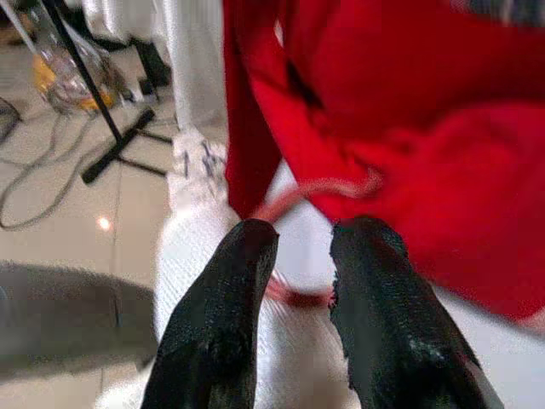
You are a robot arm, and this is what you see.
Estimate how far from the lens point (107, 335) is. Point (107, 335) sits about 0.344 meters away.
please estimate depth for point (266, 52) Depth: 0.197 meters.
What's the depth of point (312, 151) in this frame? Estimated at 0.175 meters.
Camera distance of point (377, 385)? Its depth is about 0.059 meters.
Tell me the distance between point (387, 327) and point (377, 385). I get 0.010 meters.
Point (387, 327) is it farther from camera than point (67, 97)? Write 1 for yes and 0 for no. 0
